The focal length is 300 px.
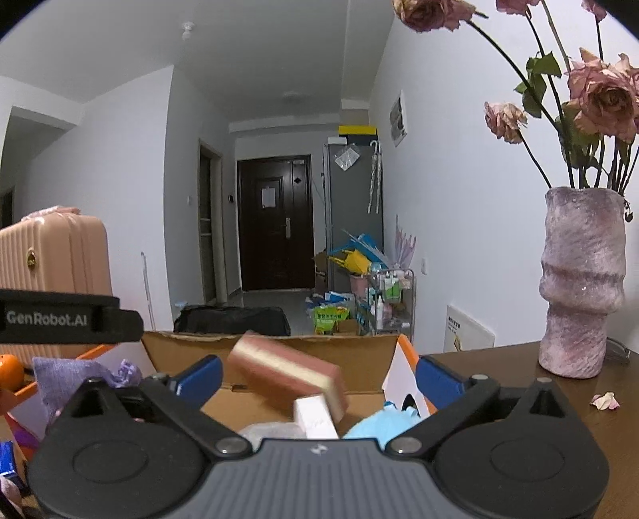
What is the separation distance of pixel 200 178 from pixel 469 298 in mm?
3381

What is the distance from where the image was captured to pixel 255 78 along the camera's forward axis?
2.667m

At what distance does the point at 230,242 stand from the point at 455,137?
3.681 meters

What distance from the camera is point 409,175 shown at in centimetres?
180.8

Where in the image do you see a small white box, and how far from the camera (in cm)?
[316,415], 20.6 cm

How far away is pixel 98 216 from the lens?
2303 millimetres

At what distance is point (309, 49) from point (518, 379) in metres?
3.037

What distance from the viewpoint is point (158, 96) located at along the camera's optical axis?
2103 millimetres

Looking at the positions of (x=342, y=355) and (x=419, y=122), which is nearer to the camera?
(x=342, y=355)

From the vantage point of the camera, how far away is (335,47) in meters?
2.114

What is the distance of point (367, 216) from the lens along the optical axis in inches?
110.51

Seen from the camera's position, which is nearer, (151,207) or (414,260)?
(414,260)

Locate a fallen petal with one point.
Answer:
(605,400)

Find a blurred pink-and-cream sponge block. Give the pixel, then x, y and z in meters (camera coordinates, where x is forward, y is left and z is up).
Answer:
(288,371), at (0.238, 0.027, -0.069)

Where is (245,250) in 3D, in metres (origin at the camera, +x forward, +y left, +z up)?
(4.623, 1.205, 0.595)

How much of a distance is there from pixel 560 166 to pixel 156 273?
9.345 ft

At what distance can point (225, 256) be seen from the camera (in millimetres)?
3938

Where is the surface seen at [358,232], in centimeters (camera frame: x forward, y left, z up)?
(283.8, -37.0, 54.4)

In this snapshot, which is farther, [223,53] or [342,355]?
[223,53]

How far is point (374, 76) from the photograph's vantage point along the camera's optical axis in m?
2.490
